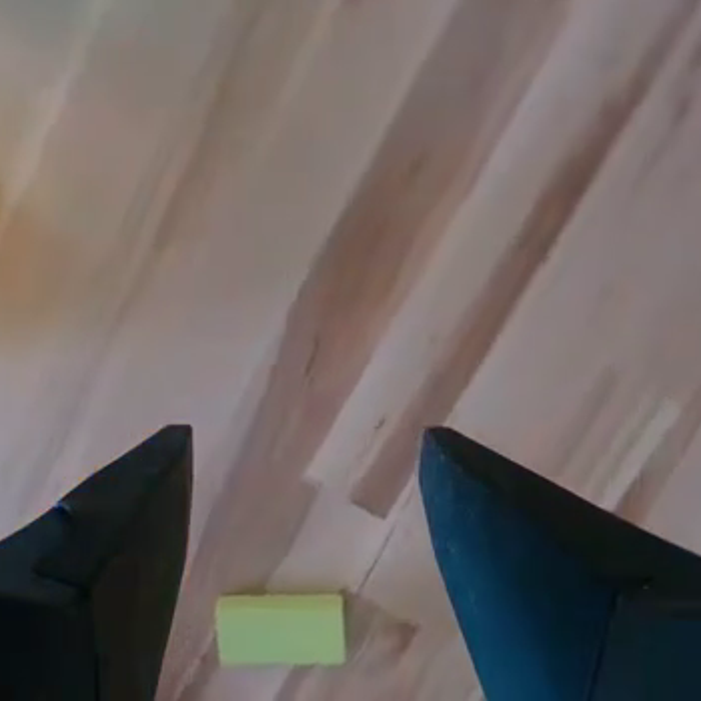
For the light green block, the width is 3cm.
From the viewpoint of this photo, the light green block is 31cm away.
